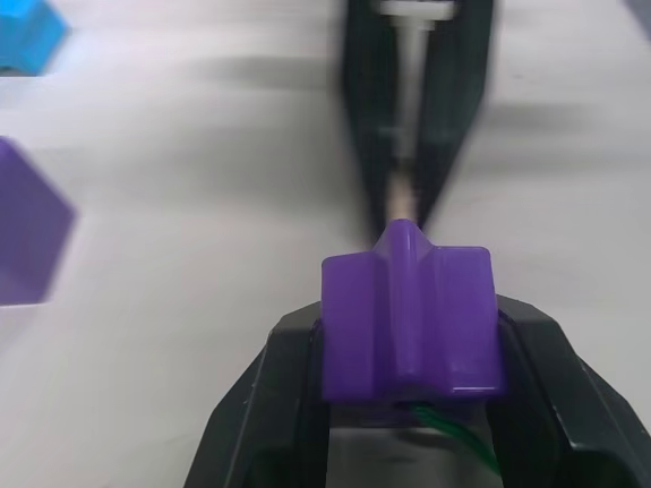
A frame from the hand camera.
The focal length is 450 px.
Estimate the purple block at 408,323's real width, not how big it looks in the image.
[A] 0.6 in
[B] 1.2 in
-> [B]
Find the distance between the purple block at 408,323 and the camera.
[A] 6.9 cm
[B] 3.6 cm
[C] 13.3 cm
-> [A]
